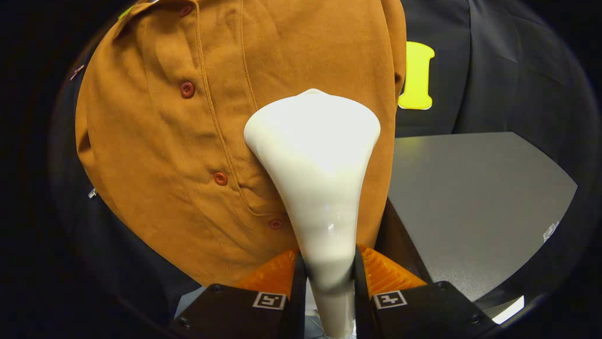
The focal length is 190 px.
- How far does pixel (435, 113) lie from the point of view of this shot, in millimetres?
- It's 640 millimetres away.
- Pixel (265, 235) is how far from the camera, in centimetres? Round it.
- Approximately 19 centimetres.
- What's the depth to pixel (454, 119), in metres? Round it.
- 0.66 metres from the camera.
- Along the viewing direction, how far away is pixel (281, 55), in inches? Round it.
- Estimated at 5 inches.
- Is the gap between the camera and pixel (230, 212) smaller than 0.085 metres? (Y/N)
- N
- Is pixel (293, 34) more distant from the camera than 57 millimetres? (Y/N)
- Y
